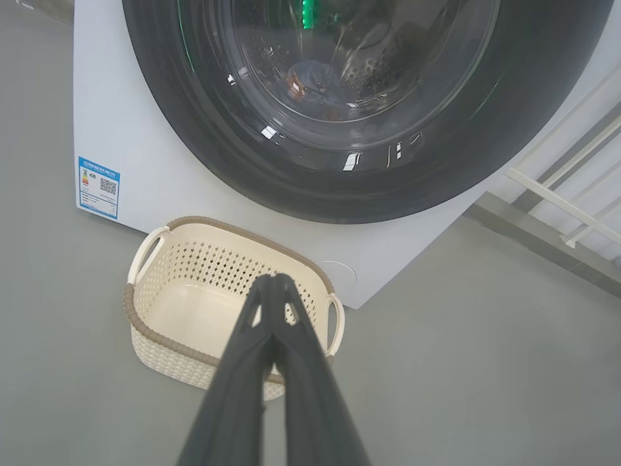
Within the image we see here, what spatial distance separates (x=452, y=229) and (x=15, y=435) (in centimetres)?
139.1

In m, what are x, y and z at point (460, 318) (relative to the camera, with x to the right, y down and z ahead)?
(0.428, 0.247, 0.920)

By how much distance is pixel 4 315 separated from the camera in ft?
1.283

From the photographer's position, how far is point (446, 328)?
85.6cm

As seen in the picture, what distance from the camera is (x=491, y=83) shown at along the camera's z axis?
0.371m

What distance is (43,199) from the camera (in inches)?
21.29

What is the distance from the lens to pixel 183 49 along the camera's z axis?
1.183 feet

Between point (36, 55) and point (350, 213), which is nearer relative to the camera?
point (350, 213)

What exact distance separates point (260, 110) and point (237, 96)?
0.116 ft

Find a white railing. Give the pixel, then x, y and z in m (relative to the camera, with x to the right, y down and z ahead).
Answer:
(613, 162), at (1.360, -0.317, 1.495)

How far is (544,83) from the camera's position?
35.7 centimetres

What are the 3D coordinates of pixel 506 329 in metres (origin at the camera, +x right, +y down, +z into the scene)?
(0.603, 0.299, 1.000)

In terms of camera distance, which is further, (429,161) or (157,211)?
(157,211)

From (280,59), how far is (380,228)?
0.302m

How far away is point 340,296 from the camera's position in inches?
26.43

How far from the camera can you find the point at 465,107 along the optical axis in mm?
391

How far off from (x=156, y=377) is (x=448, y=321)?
29.60 inches

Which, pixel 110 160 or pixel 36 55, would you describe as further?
pixel 36 55
